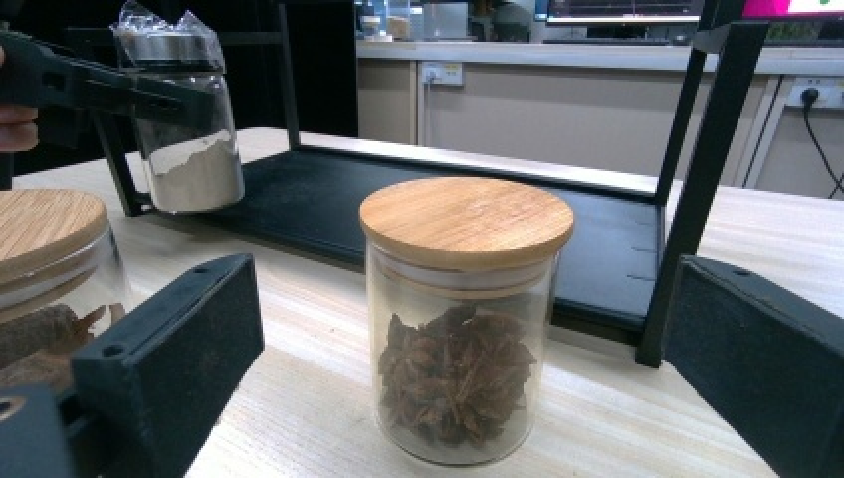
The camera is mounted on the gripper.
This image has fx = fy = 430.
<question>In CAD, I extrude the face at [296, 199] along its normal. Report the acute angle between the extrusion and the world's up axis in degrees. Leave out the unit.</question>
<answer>1</answer>
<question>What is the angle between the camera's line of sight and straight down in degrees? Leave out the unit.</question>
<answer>65</answer>
